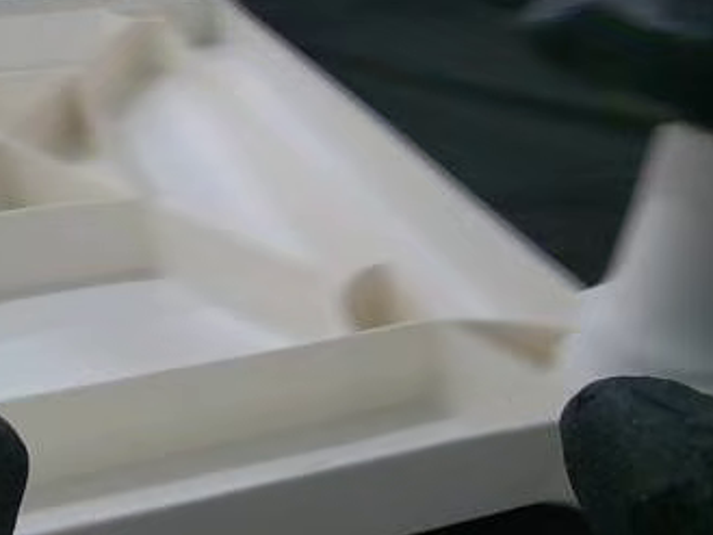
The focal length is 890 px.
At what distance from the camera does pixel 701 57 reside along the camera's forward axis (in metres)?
0.207

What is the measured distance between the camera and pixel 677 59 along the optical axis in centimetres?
20.9

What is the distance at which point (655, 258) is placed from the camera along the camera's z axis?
0.245m

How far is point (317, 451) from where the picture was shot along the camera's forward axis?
10.36 inches

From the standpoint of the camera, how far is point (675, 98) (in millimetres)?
214

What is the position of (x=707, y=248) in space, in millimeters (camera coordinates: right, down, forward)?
(88, -4, 235)

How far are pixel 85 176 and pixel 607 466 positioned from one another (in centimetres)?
30.5

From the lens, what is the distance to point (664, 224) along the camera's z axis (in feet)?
0.786

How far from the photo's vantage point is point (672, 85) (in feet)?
0.698

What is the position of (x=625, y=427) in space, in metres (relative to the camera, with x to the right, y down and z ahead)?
(0.027, 0.016, 0.091)

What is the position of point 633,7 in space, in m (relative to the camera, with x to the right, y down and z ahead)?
(0.063, -0.059, 0.214)

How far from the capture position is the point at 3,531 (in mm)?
86

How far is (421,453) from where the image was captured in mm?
231
